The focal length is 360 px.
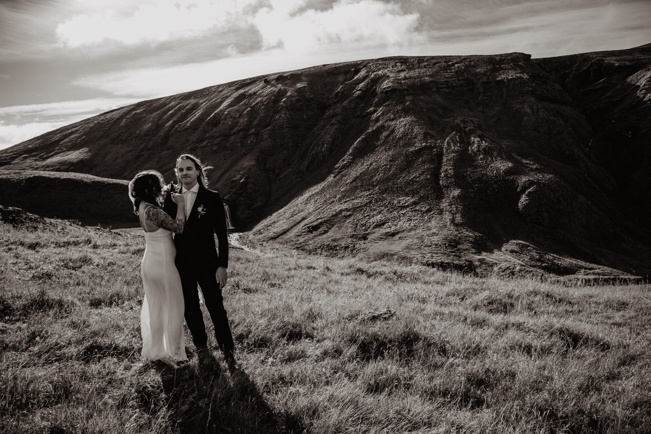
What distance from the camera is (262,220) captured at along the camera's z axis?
1304 inches

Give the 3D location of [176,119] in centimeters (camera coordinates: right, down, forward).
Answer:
(-2321, -1526, 5531)

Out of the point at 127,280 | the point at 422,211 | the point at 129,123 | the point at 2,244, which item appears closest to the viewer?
the point at 127,280

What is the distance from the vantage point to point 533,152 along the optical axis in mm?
30828

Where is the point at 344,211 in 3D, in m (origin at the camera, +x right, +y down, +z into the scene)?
(1.51, -0.43, 28.08)

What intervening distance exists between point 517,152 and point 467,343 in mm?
30639

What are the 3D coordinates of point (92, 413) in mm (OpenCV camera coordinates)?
(-1764, 1491, 2688)

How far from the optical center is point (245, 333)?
466 cm

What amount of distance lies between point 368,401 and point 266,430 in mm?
929

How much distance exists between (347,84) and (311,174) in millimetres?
16224

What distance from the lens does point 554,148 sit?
105 ft

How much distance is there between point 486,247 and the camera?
22.2 metres

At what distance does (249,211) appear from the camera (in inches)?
1389

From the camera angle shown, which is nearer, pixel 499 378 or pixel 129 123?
pixel 499 378

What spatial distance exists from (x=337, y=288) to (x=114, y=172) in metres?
52.3

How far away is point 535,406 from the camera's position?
10.9 ft

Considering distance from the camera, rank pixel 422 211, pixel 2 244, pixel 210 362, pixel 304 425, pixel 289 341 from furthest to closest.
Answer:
pixel 422 211
pixel 2 244
pixel 289 341
pixel 210 362
pixel 304 425

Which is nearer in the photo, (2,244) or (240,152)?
(2,244)

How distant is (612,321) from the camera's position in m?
7.23

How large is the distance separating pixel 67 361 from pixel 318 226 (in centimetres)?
2367

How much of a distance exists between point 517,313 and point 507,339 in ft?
8.88

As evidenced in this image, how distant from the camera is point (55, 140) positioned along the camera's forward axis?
64.1 metres

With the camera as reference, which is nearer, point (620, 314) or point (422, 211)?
point (620, 314)
